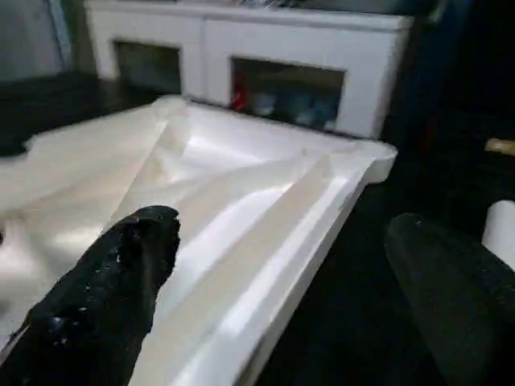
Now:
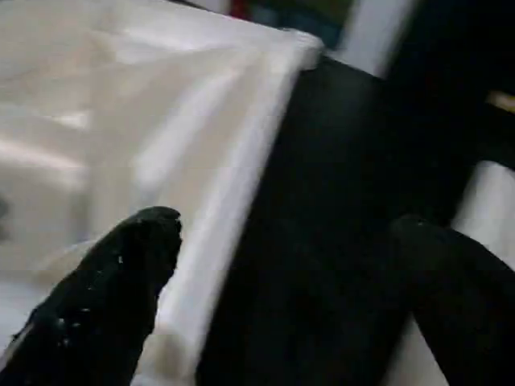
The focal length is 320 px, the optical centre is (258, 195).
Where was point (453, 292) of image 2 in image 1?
on the gripper
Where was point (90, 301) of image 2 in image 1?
on the gripper
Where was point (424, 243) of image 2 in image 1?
on the gripper
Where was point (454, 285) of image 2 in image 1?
on the gripper
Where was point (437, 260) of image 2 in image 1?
on the gripper
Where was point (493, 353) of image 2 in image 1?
on the gripper
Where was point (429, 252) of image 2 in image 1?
on the gripper
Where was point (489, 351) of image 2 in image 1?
on the gripper
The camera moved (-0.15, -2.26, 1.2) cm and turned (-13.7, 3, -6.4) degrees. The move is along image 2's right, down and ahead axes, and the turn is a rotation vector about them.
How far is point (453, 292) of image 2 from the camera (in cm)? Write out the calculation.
Match in image 1: it moves with the camera, so can't triangulate
Depth by eye ≈ 7.0 cm
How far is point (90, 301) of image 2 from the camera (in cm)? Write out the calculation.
Match in image 1: it moves with the camera, so can't triangulate
Depth by eye ≈ 5.7 cm
